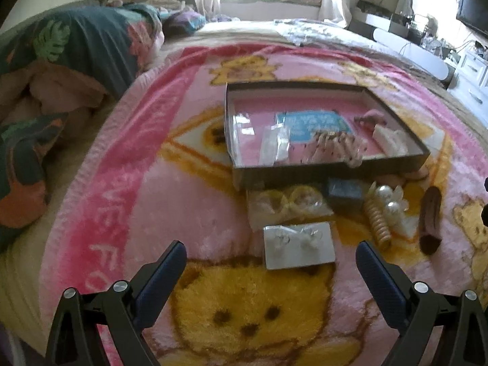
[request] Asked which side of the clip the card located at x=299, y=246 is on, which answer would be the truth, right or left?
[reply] left
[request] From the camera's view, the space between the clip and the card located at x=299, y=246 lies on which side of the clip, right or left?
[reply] left
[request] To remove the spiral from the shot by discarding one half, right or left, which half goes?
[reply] right
